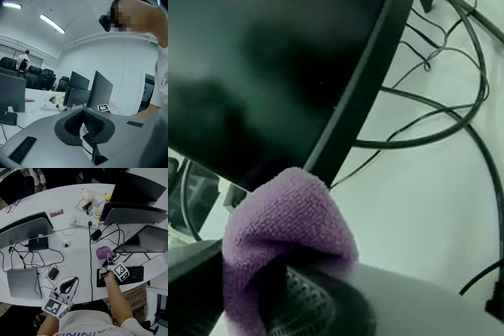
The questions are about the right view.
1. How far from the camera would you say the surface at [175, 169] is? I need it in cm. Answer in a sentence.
In camera coordinates, the surface at [175, 169] has a depth of 113.6 centimeters.
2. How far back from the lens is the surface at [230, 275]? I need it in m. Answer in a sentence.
From the lens, the surface at [230, 275] is about 0.081 meters away.
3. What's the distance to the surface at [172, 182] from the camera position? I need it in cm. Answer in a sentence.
From where the picture was taken, the surface at [172, 182] is about 113.5 centimeters away.
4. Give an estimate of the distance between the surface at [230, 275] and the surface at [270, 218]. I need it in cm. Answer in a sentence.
The direct distance between the surface at [230, 275] and the surface at [270, 218] works out to 3.5 centimeters.
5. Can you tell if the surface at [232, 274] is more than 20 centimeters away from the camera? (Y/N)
N
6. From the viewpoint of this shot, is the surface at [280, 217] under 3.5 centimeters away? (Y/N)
N
